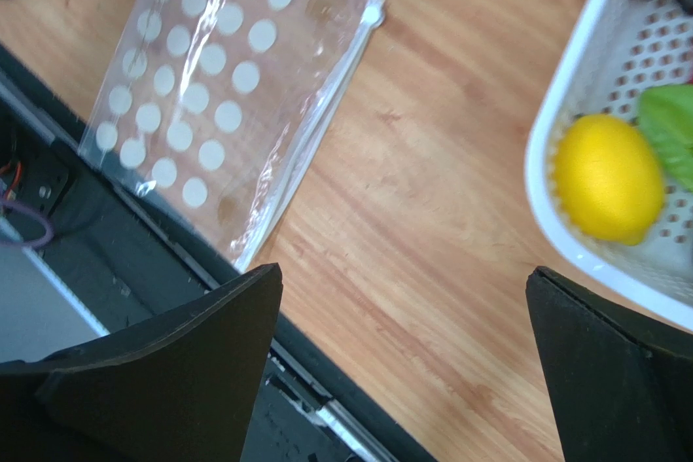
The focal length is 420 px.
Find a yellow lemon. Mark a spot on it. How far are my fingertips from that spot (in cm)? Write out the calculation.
Where the fingertips would meet: at (401, 273), depth ≈ 14.9 cm
Yellow lemon: at (607, 169), depth ≈ 25.5 cm
Ahead = object depth - fingertip depth = 25.5 - 14.9 = 10.6 cm
Right of the fingertips ≈ 12.5 cm
Down from the fingertips ≈ -5.1 cm
Straight-line distance = sqrt(ahead^2 + right^2 + down^2) = sqrt(10.6^2 + 12.5^2 + (-5.1)^2) = 17.2 cm
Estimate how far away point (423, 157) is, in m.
0.36
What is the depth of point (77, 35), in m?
0.45
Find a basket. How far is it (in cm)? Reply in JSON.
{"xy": [631, 52], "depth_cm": 30.9}
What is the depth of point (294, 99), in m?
0.39
